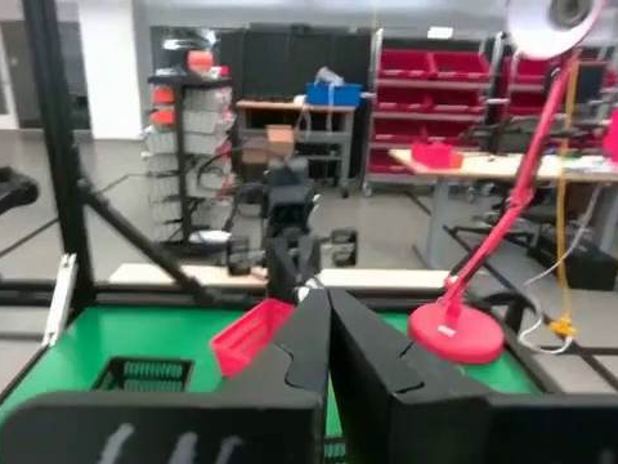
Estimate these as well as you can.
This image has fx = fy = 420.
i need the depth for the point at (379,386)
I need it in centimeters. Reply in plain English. From the lens, the point at (379,386) is about 6.3 cm away.
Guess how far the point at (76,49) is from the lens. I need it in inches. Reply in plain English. Seen from the camera, the point at (76,49) lies at a depth of 188.8 in.
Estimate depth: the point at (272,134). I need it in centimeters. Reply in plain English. Seen from the camera, the point at (272,134) lies at a depth of 404.6 cm.
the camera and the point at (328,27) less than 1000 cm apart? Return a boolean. true
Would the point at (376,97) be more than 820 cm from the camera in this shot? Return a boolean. false
